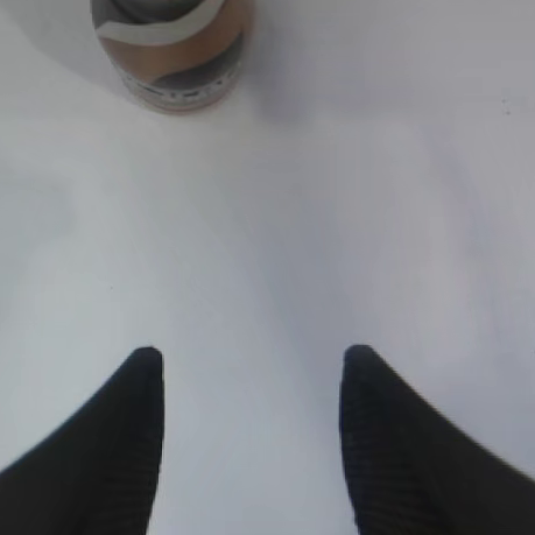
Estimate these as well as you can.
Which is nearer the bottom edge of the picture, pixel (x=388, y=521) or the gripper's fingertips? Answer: pixel (x=388, y=521)
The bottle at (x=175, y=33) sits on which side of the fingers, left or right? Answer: left
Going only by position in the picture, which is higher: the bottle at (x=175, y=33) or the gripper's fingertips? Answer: the bottle at (x=175, y=33)
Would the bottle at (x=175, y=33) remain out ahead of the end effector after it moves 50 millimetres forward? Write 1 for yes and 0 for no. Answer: 1
